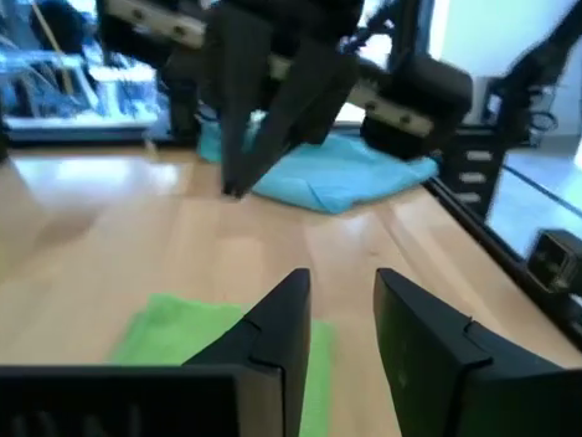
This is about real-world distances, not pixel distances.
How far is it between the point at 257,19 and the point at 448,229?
1.201 feet

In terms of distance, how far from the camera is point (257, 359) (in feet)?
0.20

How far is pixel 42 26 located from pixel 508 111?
2.91 metres

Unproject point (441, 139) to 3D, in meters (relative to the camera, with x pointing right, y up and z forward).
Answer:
(0.082, 0.043, 0.216)

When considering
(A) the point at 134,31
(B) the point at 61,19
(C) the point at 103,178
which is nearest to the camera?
(A) the point at 134,31

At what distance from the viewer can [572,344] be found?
1.010 ft

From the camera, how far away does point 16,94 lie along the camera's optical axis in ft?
6.62

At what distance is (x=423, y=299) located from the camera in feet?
0.28

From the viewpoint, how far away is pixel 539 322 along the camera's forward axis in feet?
1.08

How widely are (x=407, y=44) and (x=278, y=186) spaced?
336 mm

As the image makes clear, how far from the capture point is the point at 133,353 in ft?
0.95

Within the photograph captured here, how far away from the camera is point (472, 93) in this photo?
194 millimetres

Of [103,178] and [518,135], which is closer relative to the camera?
[103,178]

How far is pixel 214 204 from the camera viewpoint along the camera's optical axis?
51.1cm

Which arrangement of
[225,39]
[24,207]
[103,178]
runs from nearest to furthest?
1. [225,39]
2. [24,207]
3. [103,178]

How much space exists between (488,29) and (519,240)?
6.352 ft

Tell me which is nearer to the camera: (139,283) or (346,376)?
(346,376)

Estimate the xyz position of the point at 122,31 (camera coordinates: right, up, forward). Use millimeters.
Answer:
(-86, 95, 206)

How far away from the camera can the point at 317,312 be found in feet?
1.10

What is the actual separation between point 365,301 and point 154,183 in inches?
14.10

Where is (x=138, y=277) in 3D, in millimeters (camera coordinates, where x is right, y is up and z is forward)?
(-141, -55, 375)

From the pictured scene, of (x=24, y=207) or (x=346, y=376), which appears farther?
(x=24, y=207)

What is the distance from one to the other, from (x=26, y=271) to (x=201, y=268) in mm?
162
